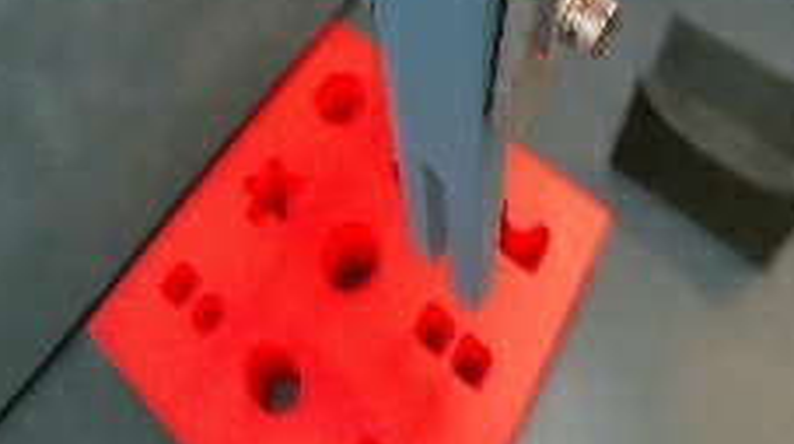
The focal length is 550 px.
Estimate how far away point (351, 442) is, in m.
0.29
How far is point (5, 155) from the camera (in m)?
0.34
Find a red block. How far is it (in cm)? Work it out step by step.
Location: (285, 326)
Edge pixels: (186, 203), (512, 440)
Size in pixels = √((512 - 186)² + (440 - 203)²) = 403 px
True size ≈ 22.9 cm
Distance from the camera = focal length · true size / size in pixels = 550 · 22.9 / 403 = 31.3 cm
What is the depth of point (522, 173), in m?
0.36
